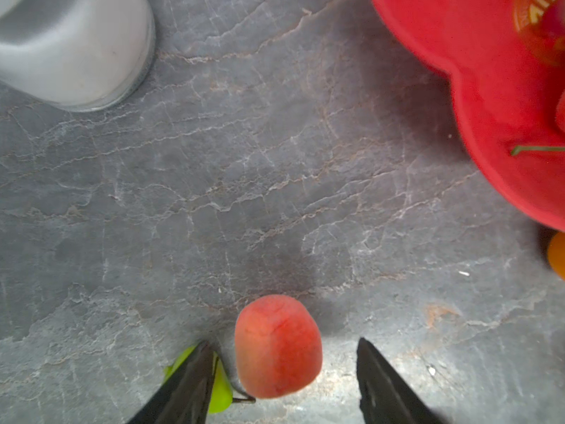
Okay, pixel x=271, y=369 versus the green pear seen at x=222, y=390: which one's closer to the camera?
Pixel x=271, y=369 is nearer the lens.
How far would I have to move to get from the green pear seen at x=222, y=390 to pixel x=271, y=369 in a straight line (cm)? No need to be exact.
approx 4 centimeters
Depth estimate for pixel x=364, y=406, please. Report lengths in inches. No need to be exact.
3 inches, roughly.
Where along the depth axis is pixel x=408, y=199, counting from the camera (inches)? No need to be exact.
Approximately 5 inches.
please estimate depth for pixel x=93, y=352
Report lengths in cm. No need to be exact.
Around 14 centimeters.
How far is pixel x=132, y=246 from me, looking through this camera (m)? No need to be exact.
0.14 meters.
